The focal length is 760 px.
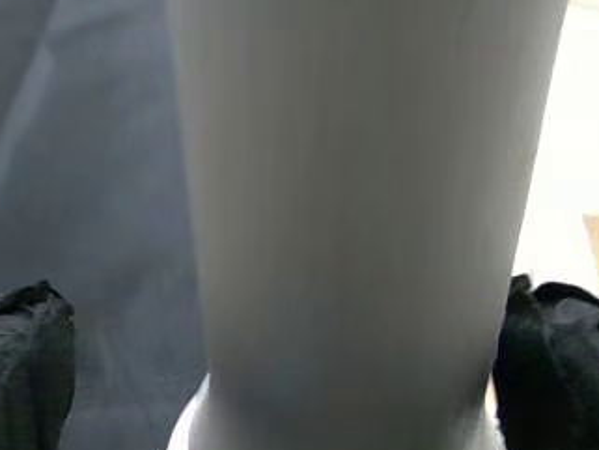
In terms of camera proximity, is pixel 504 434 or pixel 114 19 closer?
pixel 504 434

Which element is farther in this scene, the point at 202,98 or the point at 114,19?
the point at 114,19

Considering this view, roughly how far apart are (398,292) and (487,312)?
0.046 ft

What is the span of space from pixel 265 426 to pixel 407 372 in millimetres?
19

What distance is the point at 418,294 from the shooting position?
0.08 metres

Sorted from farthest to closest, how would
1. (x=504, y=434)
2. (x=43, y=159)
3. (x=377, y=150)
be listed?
(x=43, y=159) > (x=504, y=434) > (x=377, y=150)

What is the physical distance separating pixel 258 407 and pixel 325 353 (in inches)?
0.54

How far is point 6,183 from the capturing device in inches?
9.48

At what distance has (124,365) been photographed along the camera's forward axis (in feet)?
0.60

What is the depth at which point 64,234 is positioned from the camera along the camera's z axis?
8.75 inches

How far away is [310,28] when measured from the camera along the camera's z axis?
0.06 meters

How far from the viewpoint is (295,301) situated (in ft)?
0.25

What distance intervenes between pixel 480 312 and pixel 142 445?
0.355ft

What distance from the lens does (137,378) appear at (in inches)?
7.14

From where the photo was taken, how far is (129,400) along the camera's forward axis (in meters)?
0.18

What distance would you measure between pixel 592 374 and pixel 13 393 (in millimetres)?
60

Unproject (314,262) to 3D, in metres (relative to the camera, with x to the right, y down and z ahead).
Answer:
(0.001, 0.003, 0.073)

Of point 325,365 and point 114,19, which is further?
point 114,19

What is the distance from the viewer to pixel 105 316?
0.646 ft

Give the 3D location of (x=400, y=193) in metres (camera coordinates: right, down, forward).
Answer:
(0.009, -0.003, 0.069)

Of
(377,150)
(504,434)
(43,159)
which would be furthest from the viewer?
(43,159)

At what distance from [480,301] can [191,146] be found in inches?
1.35

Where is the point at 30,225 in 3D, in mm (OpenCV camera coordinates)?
(-84, 0, 226)
